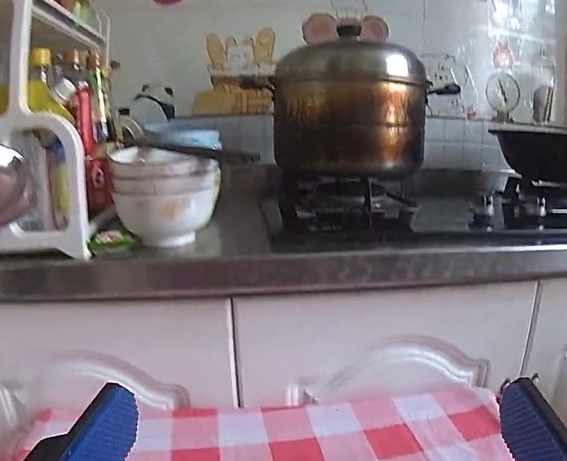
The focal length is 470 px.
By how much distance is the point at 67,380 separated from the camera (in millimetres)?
529

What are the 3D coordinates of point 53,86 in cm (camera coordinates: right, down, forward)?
(-26.1, -16.4, 46.0)

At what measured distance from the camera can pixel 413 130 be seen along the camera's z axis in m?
0.690

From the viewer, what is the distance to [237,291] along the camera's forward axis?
502mm

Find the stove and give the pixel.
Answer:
(470, 211)

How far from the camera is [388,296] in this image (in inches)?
21.41

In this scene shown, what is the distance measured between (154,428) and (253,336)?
168mm

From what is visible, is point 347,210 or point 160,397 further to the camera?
point 347,210

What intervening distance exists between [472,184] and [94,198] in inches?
33.79

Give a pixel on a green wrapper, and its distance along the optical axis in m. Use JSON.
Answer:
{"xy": [112, 240], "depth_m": 0.505}

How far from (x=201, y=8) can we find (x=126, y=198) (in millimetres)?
615

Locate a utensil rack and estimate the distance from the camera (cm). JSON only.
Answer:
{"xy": [62, 241], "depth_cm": 48.2}

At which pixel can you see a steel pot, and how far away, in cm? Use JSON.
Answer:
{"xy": [350, 113], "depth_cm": 65.3}

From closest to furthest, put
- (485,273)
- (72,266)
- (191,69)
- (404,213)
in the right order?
(72,266), (485,273), (404,213), (191,69)

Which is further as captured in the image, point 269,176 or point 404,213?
point 269,176

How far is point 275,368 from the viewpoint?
21.76 inches

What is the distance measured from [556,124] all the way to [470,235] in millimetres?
746

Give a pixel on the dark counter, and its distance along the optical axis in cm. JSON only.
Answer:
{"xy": [244, 260], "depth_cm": 49.1}

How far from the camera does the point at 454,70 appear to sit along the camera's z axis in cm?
100.8

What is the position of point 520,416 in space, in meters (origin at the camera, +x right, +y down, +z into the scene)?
(0.056, 0.044, 0.093)

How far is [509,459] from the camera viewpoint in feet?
1.388

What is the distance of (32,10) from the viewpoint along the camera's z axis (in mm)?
459
